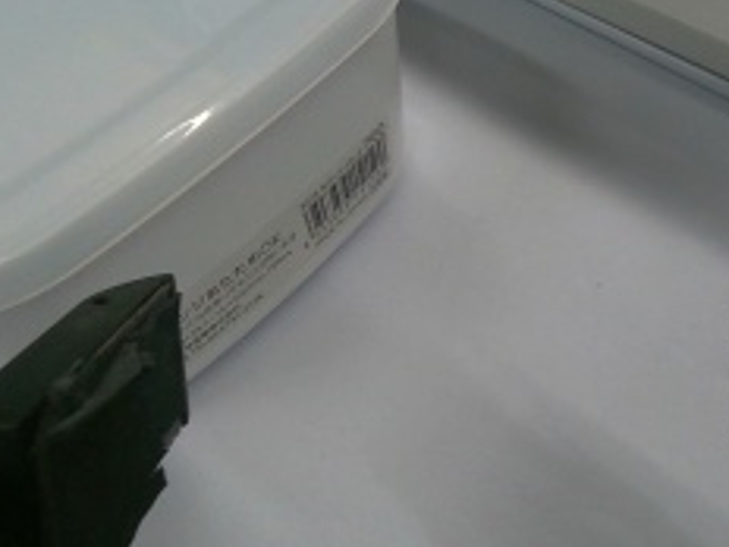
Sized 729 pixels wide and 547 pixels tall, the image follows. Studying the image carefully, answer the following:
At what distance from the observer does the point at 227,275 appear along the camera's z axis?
0.449 feet

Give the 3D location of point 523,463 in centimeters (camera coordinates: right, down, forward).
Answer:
(3.2, 3.8, 13.3)

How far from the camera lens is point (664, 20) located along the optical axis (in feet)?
0.568

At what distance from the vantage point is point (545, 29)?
0.197 meters

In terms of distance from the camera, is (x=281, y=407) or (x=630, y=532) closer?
(x=630, y=532)

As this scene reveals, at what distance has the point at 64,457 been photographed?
67 mm

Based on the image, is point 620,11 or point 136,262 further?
point 620,11

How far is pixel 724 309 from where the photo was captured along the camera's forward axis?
0.475 ft

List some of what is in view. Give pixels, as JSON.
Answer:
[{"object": "container", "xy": [61, 99]}]

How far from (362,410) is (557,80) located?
107 millimetres

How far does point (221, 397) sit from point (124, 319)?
7.2 cm

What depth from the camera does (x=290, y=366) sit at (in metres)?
0.151

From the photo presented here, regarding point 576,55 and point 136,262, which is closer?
point 136,262

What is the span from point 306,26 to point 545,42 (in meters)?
0.105

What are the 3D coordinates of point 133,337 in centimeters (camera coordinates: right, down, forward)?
(-2.7, 0.8, 8.1)

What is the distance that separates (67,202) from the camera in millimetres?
101

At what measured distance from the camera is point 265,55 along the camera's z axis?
112 mm

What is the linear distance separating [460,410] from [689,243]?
0.220 feet
